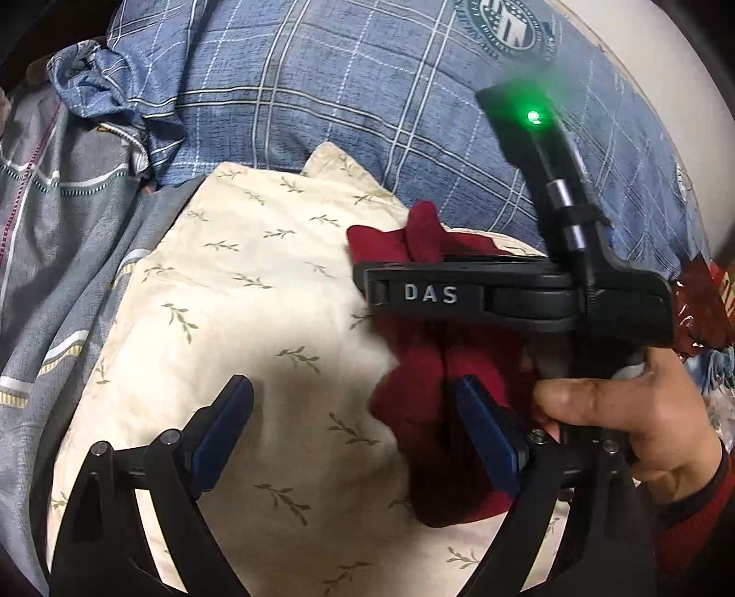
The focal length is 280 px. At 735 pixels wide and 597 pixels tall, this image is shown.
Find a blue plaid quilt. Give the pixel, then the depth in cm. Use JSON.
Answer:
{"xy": [349, 92], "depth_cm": 22.6}

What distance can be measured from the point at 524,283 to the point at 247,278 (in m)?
0.14

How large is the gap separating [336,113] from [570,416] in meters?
0.29

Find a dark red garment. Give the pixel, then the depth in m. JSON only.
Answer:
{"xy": [426, 362], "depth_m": 0.133}

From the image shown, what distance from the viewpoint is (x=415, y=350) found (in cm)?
13.9

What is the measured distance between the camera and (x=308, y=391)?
0.13 metres

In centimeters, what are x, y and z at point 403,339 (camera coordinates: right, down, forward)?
(2.7, 2.1, 15.4)

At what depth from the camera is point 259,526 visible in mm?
84

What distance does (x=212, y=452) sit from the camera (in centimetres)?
7.1

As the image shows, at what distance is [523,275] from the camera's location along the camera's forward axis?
0.08 m

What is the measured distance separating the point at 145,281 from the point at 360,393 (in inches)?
5.66

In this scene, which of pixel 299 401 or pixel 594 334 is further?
pixel 299 401

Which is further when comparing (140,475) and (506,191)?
(506,191)

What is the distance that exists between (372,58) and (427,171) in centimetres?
14.1

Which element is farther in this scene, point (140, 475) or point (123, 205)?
point (123, 205)

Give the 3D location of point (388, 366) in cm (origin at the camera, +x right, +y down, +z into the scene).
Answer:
(1.9, 3.7, 15.6)

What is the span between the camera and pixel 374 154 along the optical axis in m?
0.26

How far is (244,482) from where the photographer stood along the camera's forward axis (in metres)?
0.10

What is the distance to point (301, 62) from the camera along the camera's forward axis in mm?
205
